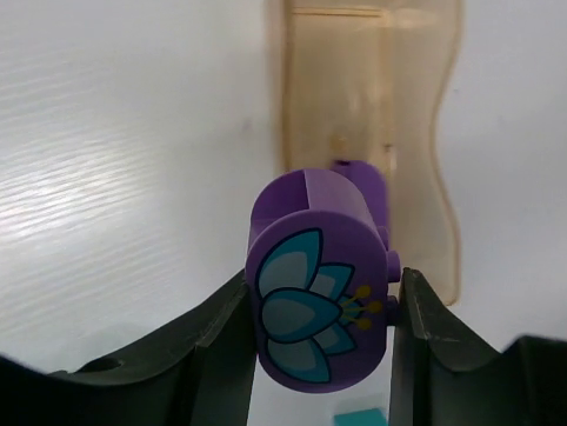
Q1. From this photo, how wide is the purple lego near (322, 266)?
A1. 1.5 in

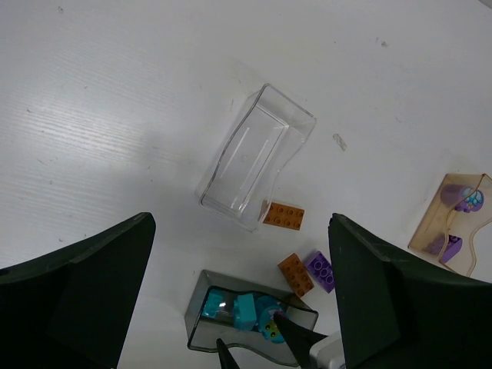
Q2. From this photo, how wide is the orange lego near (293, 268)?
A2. 1.3 in

